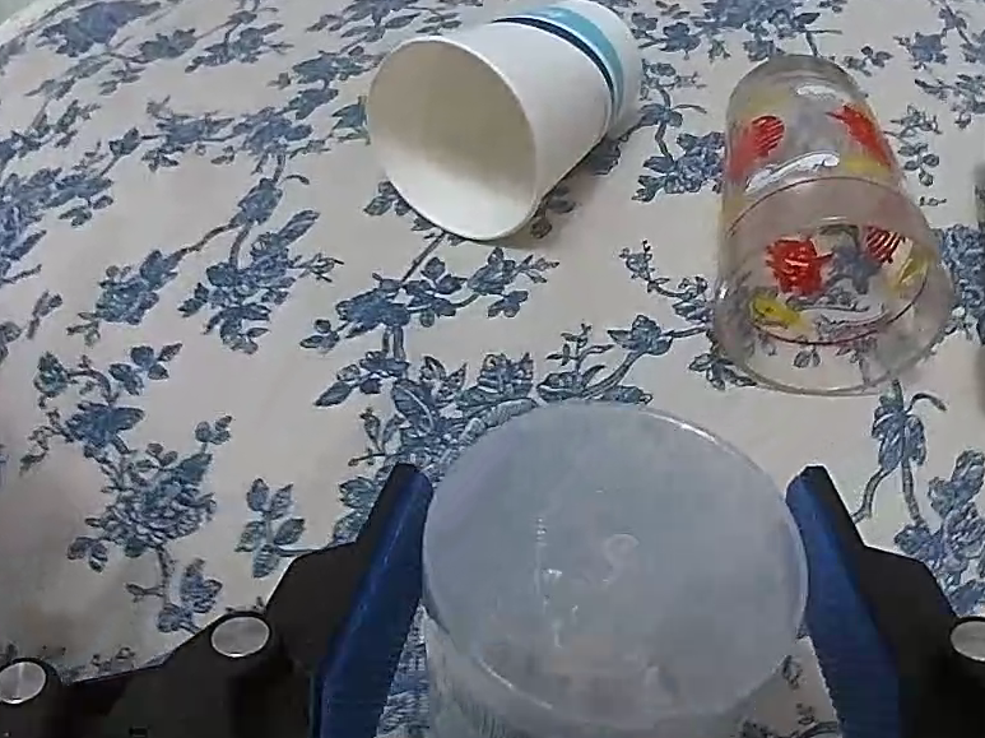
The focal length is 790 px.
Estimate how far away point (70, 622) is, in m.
0.156
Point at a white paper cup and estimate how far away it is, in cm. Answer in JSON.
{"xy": [482, 112], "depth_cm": 23.7}
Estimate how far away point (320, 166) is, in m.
0.282
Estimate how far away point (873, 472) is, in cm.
20.9
